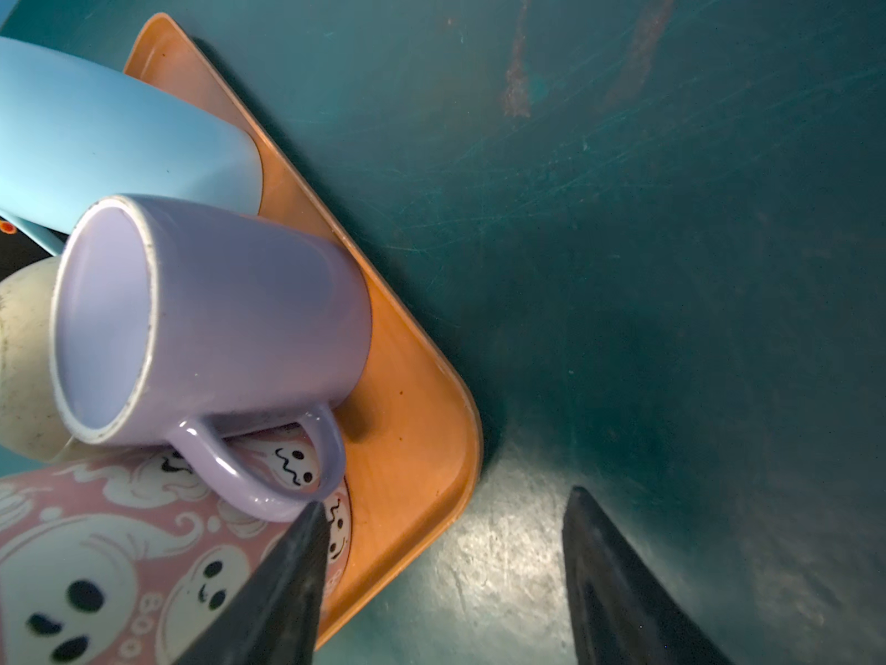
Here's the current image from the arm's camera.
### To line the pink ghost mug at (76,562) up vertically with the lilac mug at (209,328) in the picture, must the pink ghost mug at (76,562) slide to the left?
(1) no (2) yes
1

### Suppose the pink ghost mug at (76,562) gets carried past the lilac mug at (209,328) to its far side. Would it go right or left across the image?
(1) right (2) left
1

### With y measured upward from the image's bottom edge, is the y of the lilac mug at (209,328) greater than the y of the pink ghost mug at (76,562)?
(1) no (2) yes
2

